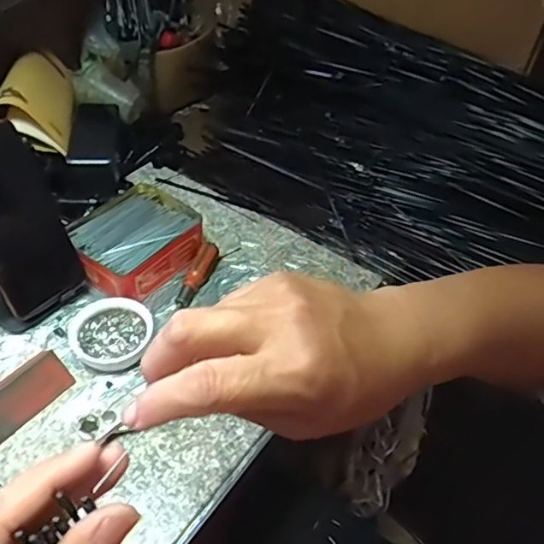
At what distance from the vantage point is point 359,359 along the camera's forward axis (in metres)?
0.223

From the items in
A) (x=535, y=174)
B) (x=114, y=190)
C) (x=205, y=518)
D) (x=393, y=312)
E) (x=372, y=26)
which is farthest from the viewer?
(x=372, y=26)

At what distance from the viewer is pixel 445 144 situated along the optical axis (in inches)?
24.51

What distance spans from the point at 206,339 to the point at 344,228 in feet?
1.489

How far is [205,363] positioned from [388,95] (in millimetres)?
548

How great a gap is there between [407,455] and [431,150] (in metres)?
0.620

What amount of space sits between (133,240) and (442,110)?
39.2cm

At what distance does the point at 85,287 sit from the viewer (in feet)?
1.815

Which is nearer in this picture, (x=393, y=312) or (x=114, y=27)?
(x=393, y=312)

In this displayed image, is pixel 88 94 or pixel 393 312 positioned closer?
pixel 393 312

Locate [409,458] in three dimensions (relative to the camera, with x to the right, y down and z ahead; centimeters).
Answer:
(26.0, 35.2, 100.4)

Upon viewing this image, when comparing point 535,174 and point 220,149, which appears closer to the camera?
point 535,174

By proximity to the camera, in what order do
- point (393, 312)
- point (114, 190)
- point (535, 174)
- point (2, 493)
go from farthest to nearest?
point (114, 190)
point (535, 174)
point (393, 312)
point (2, 493)

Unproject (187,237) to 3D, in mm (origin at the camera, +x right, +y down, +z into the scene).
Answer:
(-90, -37, 569)

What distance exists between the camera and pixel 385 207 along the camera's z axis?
2.118 ft

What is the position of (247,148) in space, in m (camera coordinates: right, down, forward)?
(-0.033, -0.166, 0.712)

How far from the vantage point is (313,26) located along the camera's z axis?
73.2 centimetres

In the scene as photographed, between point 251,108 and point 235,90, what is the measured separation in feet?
0.221

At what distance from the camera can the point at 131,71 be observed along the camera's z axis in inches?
29.80

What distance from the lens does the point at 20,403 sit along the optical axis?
0.451 metres

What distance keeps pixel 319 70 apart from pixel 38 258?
54.5 centimetres

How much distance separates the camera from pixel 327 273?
59.6cm

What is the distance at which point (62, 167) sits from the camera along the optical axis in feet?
1.991
